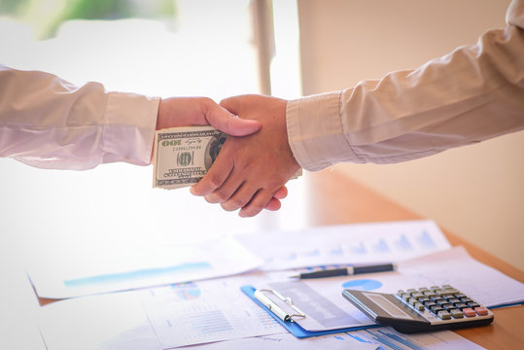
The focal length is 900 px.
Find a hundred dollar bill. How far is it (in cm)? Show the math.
Pixel: (186, 156)
Edge pixels: (153, 165), (300, 169)
Apparent size = √((300 - 153)² + (169 - 165)²) = 147 px
True size ≈ 17.2 cm
Distance = focal length · true size / apparent size = 900 · 17.2 / 147 = 105.3 cm
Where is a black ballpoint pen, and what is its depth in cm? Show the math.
Pixel: (347, 271)
Edge pixels: (292, 276), (396, 266)
Apparent size = √((396 - 292)² + (276 - 266)²) = 104 px
True size ≈ 12.0 cm
Distance = focal length · true size / apparent size = 900 · 12.0 / 104 = 103.8 cm
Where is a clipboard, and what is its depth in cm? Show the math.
Pixel: (291, 317)
Edge pixels: (240, 289), (380, 326)
Apparent size = √((380 - 240)² + (326 - 289)²) = 145 px
True size ≈ 14.4 cm
Distance = focal length · true size / apparent size = 900 · 14.4 / 145 = 89.4 cm
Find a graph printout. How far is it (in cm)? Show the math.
Pixel: (347, 244)
Edge pixels: (248, 248), (444, 238)
Apparent size = √((444 - 248)² + (248 - 238)²) = 196 px
True size ≈ 25.1 cm
Distance = focal length · true size / apparent size = 900 · 25.1 / 196 = 115.3 cm
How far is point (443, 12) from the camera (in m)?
1.360
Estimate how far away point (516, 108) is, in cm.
90.6
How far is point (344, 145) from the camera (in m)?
0.996
